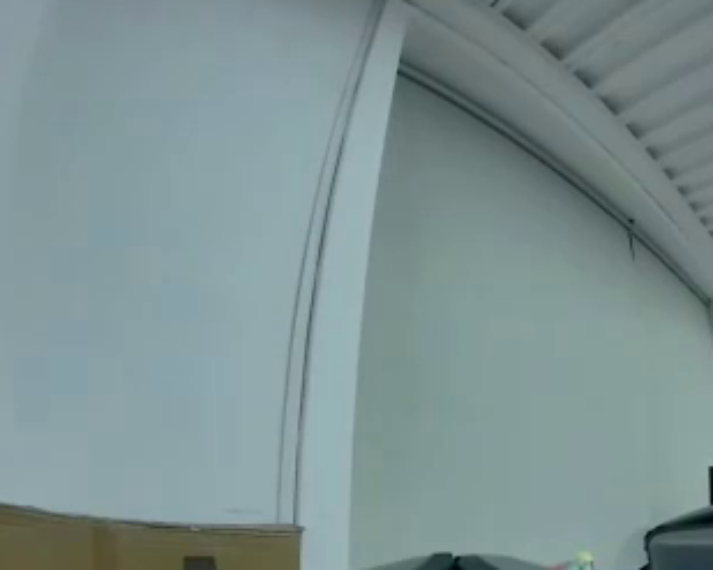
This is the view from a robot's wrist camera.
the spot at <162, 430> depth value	53.2 cm
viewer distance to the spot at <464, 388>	98.3 cm
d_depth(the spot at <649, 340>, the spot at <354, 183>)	81.4 cm
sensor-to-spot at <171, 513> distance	47.6 cm
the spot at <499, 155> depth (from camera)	155.6 cm
